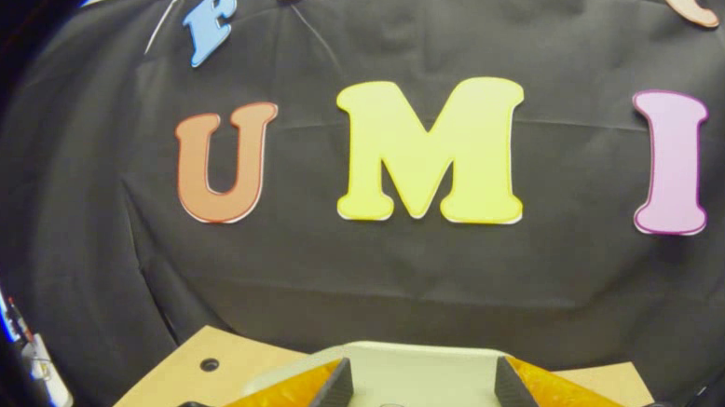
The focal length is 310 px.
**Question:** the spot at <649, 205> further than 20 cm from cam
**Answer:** Yes

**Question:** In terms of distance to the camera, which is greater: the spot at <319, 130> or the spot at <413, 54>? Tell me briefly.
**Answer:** The spot at <319, 130>, I'd say.

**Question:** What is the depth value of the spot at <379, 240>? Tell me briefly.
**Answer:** Roughly 57.2 cm from the viewpoint.

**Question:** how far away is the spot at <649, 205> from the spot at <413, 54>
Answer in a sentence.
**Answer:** The distance is about 53.3 cm.

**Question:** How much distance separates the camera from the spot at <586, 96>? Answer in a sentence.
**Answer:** It's roughly 37.6 cm from the lens.

